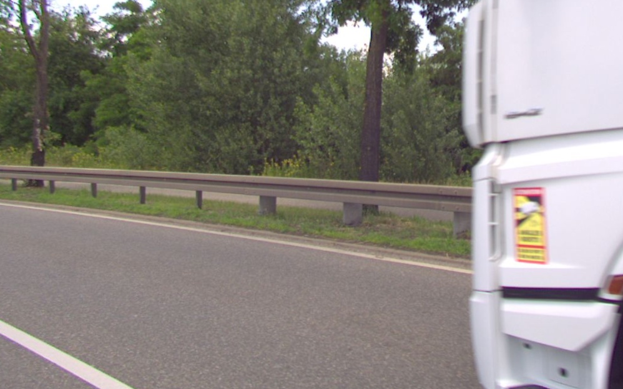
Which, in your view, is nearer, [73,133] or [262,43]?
[262,43]

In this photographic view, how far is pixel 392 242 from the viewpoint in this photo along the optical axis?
9.33 meters

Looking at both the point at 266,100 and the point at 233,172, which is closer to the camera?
the point at 233,172

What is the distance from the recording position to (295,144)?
20.0 meters

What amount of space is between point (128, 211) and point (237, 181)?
4176 mm

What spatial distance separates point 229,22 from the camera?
21233 mm

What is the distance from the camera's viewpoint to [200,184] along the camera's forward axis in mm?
20636

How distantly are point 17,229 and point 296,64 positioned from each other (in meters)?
10.0

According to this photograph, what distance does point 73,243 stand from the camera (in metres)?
11.7

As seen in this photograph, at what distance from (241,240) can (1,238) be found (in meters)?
5.08

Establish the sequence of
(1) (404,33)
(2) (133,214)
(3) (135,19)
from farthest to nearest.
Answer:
(3) (135,19)
(2) (133,214)
(1) (404,33)

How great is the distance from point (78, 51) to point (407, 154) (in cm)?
3397

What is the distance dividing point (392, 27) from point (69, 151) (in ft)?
119

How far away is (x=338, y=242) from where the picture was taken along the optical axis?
983 centimetres

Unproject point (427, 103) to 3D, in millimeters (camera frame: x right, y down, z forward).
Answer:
(2910, -2228, 15418)

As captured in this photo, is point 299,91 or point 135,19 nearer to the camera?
point 299,91

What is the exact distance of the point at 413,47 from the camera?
1100cm

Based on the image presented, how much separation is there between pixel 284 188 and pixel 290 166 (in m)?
2.38

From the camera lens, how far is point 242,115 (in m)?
19.3

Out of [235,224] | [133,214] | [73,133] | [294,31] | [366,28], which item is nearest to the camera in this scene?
[366,28]

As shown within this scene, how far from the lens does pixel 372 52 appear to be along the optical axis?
31.3 feet

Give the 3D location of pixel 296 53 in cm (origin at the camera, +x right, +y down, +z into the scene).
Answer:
(-51, -465, 2112)

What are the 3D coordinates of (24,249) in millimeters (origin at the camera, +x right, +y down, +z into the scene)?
(-4622, 822, 11261)
